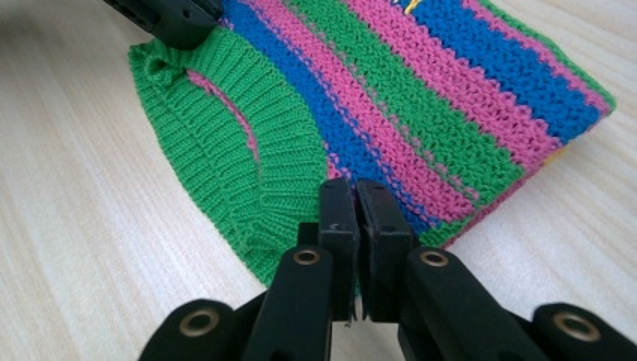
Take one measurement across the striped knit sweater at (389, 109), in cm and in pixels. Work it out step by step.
Actual size ≈ 13.5 cm
Endpoints: (170, 159), (578, 68)
Size in the image = sqrt((578 - 170)^2 + (159 - 68)^2) = 418 px
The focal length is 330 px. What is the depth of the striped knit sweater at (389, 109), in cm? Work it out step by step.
Depth = focal length * actual size / size in the image = 330 * 13.5 / 418 = 10.7 cm
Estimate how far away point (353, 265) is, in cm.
7.1
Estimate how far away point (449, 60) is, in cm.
9.6
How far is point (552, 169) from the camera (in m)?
0.117
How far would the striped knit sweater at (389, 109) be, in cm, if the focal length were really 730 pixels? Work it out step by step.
Depth = focal length * actual size / size in the image = 730 * 13.5 / 418 = 23.6 cm
